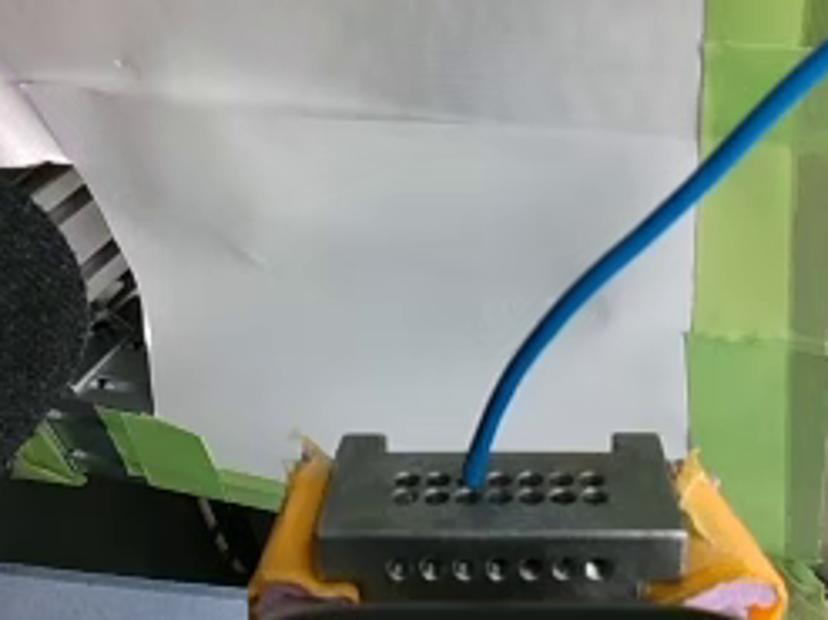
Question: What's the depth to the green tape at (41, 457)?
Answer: 544mm.

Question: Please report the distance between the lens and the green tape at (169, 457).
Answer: 504mm.

